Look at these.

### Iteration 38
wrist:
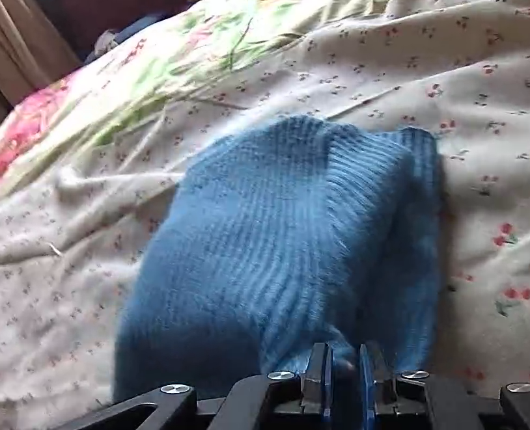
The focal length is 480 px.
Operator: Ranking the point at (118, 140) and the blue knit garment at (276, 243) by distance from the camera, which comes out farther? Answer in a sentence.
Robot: Seen from the camera, of the point at (118, 140) and the blue knit garment at (276, 243) the further one is the point at (118, 140).
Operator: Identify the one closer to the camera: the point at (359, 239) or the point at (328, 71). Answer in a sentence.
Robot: In the comparison between the point at (359, 239) and the point at (328, 71), the closer to the camera is the point at (359, 239).
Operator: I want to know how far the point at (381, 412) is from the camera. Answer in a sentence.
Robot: From the look of it, the point at (381, 412) is 8.5 centimetres from the camera.

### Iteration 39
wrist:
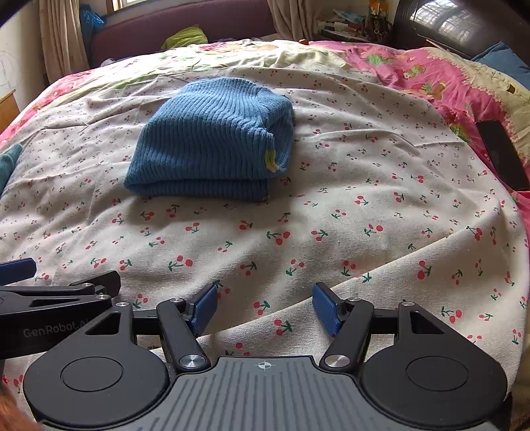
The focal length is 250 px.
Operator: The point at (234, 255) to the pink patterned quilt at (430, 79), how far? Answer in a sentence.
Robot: The distance of the point at (234, 255) from the pink patterned quilt at (430, 79) is about 67.4 centimetres.
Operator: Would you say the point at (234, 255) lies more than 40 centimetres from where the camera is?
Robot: no
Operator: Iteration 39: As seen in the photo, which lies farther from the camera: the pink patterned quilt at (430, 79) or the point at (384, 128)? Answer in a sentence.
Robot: Of the pink patterned quilt at (430, 79) and the point at (384, 128), the one farther from the camera is the pink patterned quilt at (430, 79).
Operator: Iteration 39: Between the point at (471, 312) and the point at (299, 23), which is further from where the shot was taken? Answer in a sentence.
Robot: Comparing how far the point at (299, 23) and the point at (471, 312) are from the camera, the farther is the point at (299, 23).
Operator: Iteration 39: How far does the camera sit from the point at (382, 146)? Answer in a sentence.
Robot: Looking through the camera, the point at (382, 146) is about 29.1 centimetres away.
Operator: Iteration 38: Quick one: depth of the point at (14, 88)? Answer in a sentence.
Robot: The range from the camera to the point at (14, 88) is 217.1 centimetres.
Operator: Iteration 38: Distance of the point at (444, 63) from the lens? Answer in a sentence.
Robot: In camera coordinates, the point at (444, 63) has a depth of 36.1 centimetres.
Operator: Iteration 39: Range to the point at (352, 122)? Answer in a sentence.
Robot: The distance from the camera to the point at (352, 122) is 31.4 centimetres.
